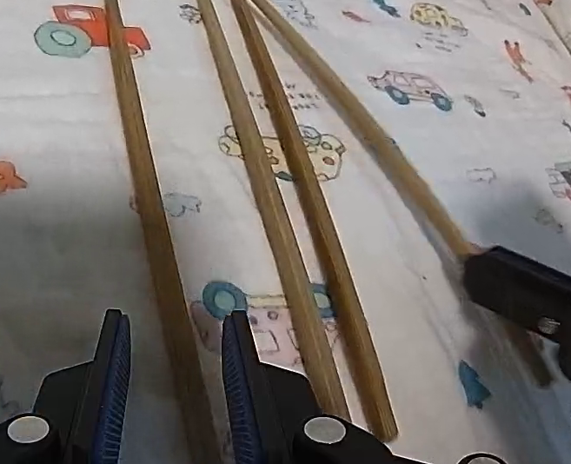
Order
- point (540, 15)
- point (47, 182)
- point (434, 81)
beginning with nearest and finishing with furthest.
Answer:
point (47, 182), point (434, 81), point (540, 15)

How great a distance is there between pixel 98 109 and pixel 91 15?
2.19 inches

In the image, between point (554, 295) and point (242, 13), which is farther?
point (242, 13)

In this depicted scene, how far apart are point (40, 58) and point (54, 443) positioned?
144mm

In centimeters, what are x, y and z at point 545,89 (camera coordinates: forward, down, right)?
(36.7, -10.2, 20.4)

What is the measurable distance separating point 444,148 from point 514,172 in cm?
5.2

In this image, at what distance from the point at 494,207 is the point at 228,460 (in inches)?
6.90

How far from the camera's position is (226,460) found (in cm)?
12.5

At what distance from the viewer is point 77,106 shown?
0.165 metres

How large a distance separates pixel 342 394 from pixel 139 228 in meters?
0.076

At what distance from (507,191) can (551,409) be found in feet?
0.367

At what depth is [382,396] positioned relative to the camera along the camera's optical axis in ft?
0.495

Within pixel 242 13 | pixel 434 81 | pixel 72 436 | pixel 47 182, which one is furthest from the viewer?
pixel 434 81

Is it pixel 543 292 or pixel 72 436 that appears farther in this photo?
pixel 543 292

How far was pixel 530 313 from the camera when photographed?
0.547 ft

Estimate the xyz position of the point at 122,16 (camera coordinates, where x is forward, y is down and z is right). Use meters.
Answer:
(0.202, -0.090, -0.065)

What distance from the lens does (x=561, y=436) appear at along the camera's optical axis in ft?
0.599

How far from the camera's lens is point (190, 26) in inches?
8.46

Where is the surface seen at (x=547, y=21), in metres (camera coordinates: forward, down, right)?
(0.483, -0.208, 0.285)

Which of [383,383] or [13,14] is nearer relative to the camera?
[383,383]

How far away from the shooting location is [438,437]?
0.156m

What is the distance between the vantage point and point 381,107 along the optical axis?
242 millimetres

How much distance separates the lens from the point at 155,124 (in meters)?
0.175
